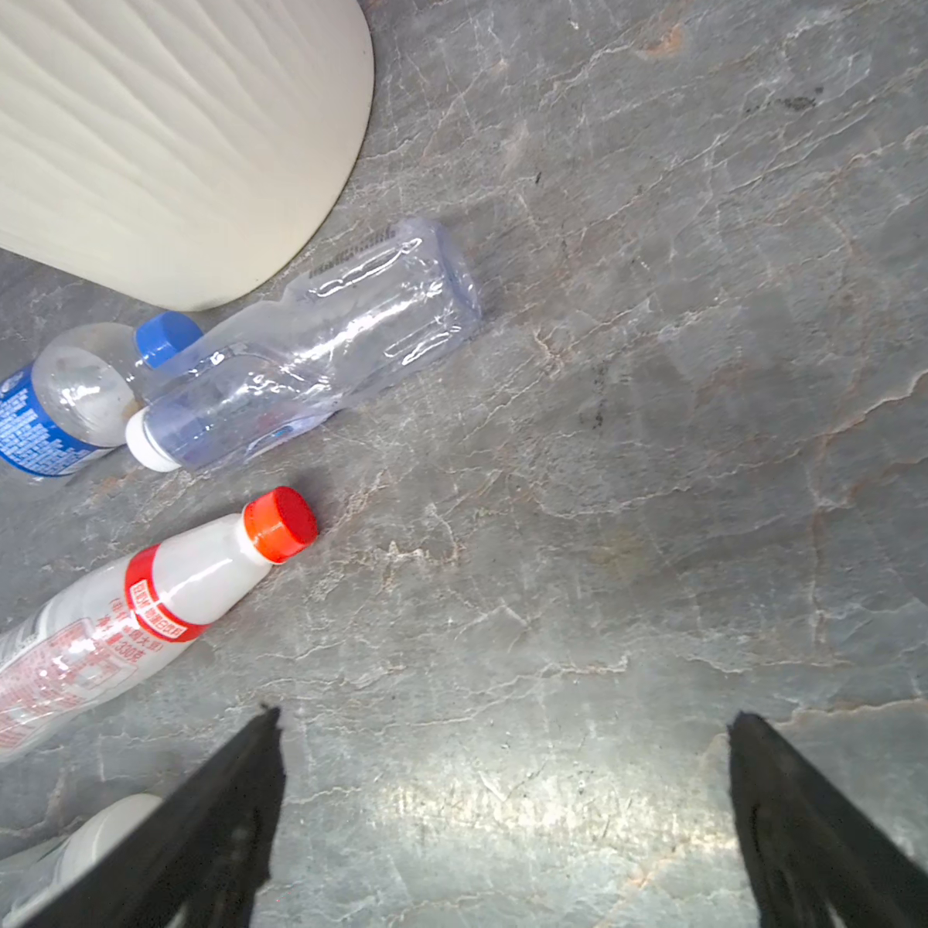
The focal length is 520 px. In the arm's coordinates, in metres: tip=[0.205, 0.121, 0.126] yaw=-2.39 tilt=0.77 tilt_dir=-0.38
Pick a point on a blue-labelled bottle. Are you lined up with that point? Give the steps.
Blue-labelled bottle: at (19, 436)
Where the gripper would land if lowered straight down: (614, 650)
Gap right in the image ~ -0.296 m
Gap up in the image ~ 0.093 m
Image right, in the arm's axes = (cos(yaw), sin(yaw)) = (cos(-2.39), sin(-2.39)) = (-0.731, -0.683)
Image up, in the arm's axes = (-sin(yaw), cos(yaw)) = (0.683, -0.731)
Move = gap right * image right + gap up * image up = -0.296 * (-0.731, -0.683) + 0.093 * (0.683, -0.731) = (0.280, 0.134) m
Goal = tip + move = (0.205, 0.121) + (0.280, 0.134) = (0.485, 0.255) m
Length of the move = sqrt(0.280**2 + 0.134**2) = 0.310 m
Lined up (within 0.02 m)? 0.310 >= 0.02, so no
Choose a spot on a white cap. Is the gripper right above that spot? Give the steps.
White cap: at (143, 446)
Where the gripper would land if lowered straight down: (614, 650)
Gap right in the image ~ -0.216 m
Gap up in the image ~ 0.084 m
Image right, in the arm's axes = (cos(yaw), sin(yaw)) = (cos(-2.39), sin(-2.39)) = (-0.731, -0.683)
Image up, in the arm's axes = (-sin(yaw), cos(yaw)) = (0.683, -0.731)
Move = gap right * image right + gap up * image up = -0.216 * (-0.731, -0.683) + 0.084 * (0.683, -0.731) = (0.215, 0.086) m
Goal = tip + move = (0.205, 0.121) + (0.215, 0.086) = (0.420, 0.207) m
Length of the move = sqrt(0.215**2 + 0.086**2) = 0.232 m
Lined up (within 0.02 m)? 0.232 >= 0.02, so no
